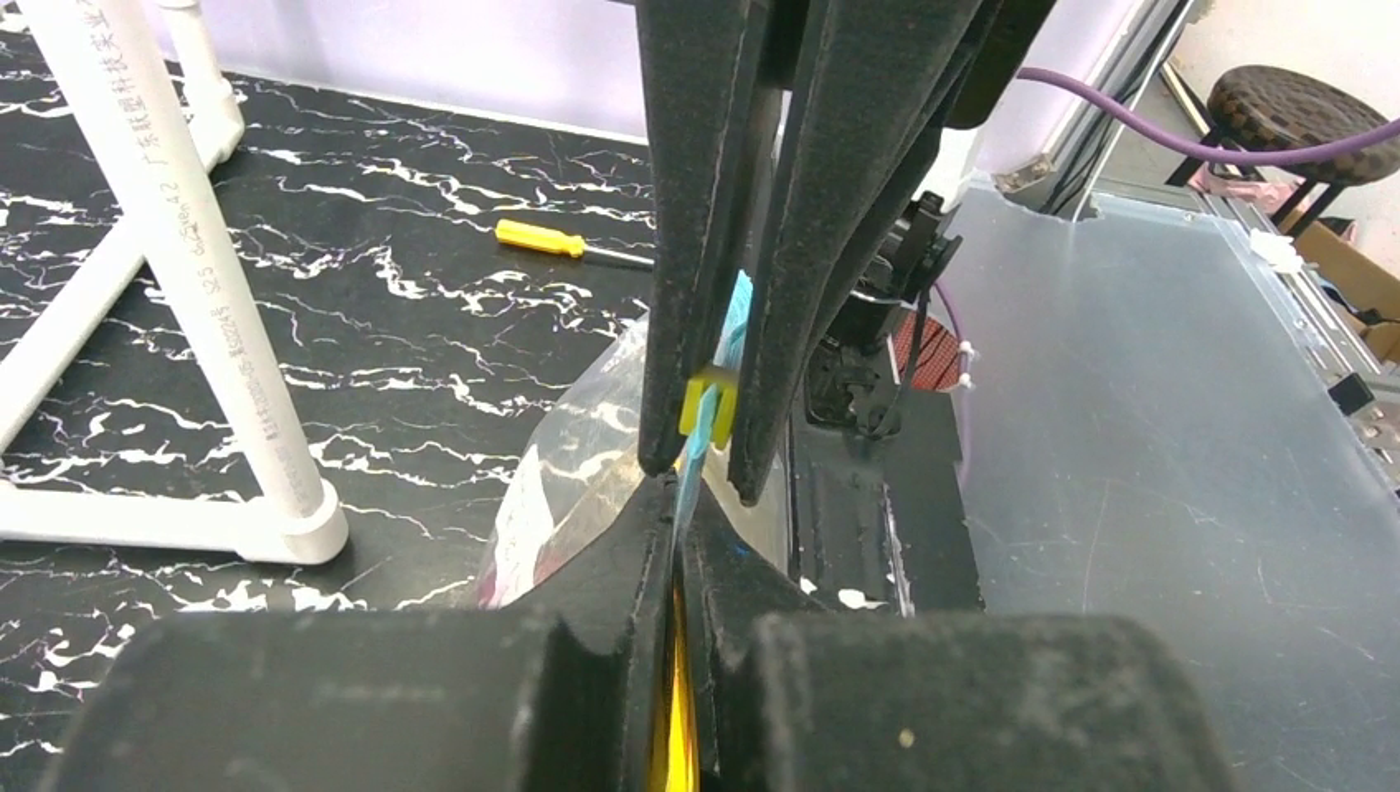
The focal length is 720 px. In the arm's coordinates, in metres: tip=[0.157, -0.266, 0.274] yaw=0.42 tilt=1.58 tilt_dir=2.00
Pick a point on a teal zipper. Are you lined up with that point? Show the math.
Teal zipper: pixel (702, 454)
Where the gripper would land if it went straight down: (675, 487)
Gap right in the picture ~ -0.001 m
Gap up in the picture ~ -0.019 m (measured parallel to the ground, though from here the point appears above the landing spot)
Picture right, in the arm's axes = (cos(yaw), sin(yaw)) = (cos(0.42), sin(0.42)) = (0.913, 0.408)
Picture up, in the arm's axes = (-sin(yaw), cos(yaw)) = (-0.408, 0.913)
Move = gap right * picture right + gap up * picture up = -0.001 * (0.913, 0.408) + (-0.019) * (-0.408, 0.913) = (0.007, -0.018) m
Target = tip + move = (0.157, -0.266) + (0.007, -0.018) = (0.164, -0.284) m
Distance to move = sqrt(0.007**2 + (-0.018)**2) = 0.019 m
Lined up (within 0.02 m)? 0.019 < 0.02, so yes
